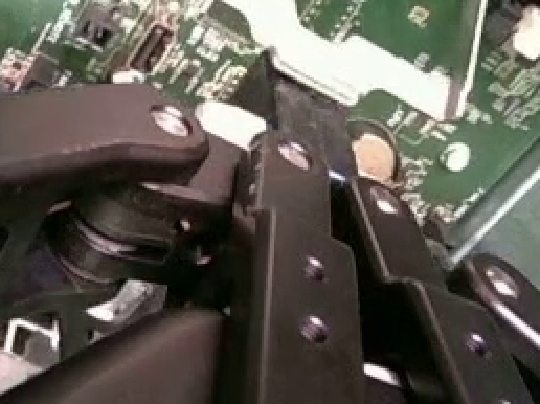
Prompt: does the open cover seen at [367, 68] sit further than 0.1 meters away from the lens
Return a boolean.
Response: True

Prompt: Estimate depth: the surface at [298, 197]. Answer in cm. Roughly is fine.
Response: The camera is 11 centimeters from the surface at [298, 197].

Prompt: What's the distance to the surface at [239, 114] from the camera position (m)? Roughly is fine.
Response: 0.14 meters from the camera.

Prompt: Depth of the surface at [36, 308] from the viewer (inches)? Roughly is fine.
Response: Looks like 4 inches.

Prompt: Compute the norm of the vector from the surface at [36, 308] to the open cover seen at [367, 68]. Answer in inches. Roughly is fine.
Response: My estimate is 5 inches.

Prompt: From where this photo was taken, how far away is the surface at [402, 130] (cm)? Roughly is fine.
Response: Depth: 22 centimeters.

